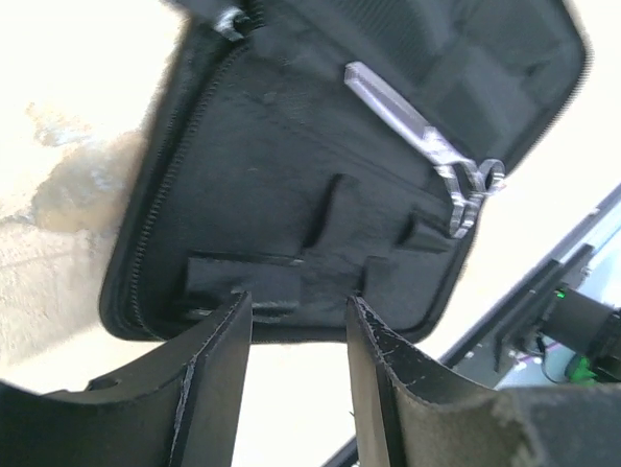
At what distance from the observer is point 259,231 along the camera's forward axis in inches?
6.43

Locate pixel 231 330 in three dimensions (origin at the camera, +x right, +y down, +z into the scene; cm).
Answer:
(-2.1, 2.6, 11.0)

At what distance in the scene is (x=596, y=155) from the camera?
0.41 m

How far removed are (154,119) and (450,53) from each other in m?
0.13

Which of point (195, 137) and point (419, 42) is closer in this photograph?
point (195, 137)

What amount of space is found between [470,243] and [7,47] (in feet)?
0.85

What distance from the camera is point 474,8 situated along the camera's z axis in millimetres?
173

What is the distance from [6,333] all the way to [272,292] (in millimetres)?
91

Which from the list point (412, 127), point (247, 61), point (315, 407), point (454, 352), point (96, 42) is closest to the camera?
point (96, 42)

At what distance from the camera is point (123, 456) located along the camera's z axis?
0.05m

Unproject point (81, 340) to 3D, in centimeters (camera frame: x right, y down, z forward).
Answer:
(-8.1, 3.8, 14.6)

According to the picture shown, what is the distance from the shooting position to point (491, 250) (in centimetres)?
33.7

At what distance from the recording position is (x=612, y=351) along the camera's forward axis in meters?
0.40

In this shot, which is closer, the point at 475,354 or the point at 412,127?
the point at 412,127

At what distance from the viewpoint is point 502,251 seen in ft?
1.17

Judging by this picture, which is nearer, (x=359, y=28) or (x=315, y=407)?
(x=359, y=28)

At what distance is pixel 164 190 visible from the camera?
0.13m

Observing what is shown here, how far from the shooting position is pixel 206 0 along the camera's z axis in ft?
0.40

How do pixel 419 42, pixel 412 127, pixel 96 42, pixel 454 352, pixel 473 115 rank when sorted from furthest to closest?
pixel 454 352
pixel 473 115
pixel 412 127
pixel 419 42
pixel 96 42

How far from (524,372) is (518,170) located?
1.126 ft

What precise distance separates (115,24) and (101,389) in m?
0.10

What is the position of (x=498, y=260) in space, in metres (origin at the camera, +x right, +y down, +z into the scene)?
(0.167, 0.024, 0.356)

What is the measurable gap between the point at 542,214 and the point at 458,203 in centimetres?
19.0
